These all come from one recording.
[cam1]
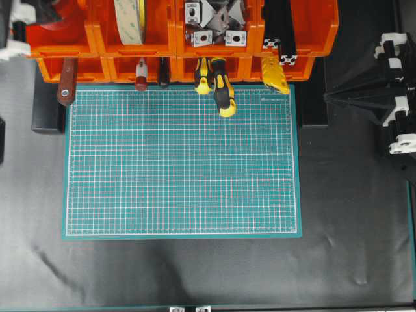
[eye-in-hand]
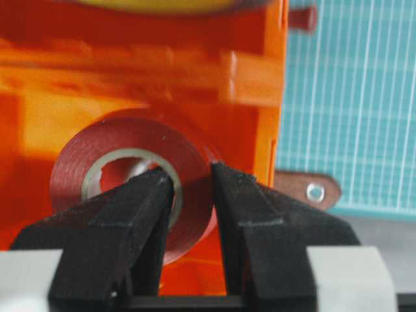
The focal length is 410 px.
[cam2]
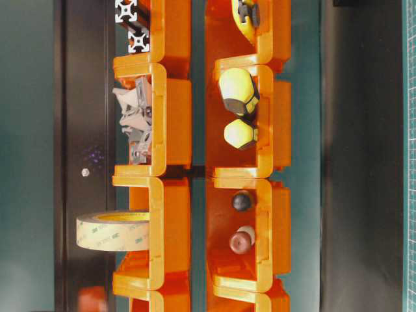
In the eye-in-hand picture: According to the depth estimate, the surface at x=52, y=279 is 69 mm from the camera.
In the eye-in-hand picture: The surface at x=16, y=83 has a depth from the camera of 189 mm.
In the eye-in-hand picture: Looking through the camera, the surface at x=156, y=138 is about 138 mm away.
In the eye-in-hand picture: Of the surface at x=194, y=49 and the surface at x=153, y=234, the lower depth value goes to the surface at x=153, y=234.
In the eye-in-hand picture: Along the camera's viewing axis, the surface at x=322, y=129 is 455 mm out.
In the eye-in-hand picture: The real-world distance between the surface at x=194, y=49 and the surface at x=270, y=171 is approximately 81 mm.
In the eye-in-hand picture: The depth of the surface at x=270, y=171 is 222 mm.
